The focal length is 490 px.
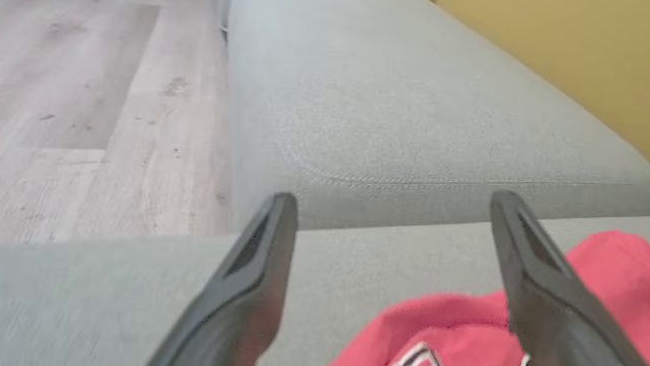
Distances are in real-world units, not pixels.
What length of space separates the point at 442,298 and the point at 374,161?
0.957 feet

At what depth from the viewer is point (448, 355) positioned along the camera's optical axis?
0.233 meters

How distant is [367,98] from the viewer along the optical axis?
2.047 ft

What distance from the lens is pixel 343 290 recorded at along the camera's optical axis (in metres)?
0.313

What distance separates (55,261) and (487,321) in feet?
0.853

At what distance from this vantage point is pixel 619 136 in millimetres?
701

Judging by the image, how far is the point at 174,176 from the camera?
1.062m

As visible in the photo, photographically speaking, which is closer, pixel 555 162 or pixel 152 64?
pixel 555 162

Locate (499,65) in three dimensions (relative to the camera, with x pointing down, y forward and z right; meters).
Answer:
(-0.213, 0.857, 0.317)

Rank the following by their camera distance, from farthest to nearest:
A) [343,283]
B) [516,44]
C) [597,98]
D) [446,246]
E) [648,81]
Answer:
[516,44]
[597,98]
[648,81]
[446,246]
[343,283]

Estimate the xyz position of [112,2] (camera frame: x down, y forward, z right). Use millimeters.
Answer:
(-710, 2016, -830)

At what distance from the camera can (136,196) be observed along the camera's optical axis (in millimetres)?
990

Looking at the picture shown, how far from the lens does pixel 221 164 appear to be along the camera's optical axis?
3.664ft

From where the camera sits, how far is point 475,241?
382 millimetres

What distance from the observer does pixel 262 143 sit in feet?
1.971

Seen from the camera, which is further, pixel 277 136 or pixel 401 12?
pixel 401 12

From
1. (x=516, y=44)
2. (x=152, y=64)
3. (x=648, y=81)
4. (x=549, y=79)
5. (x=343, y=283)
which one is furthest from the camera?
(x=152, y=64)

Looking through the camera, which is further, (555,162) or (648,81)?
(648,81)

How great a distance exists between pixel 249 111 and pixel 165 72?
905mm

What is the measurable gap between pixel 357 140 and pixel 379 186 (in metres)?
0.066

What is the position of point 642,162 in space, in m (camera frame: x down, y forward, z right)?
(-0.029, 0.647, 0.452)

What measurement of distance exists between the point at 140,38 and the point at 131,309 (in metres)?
1.608

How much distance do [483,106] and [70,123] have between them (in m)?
0.958
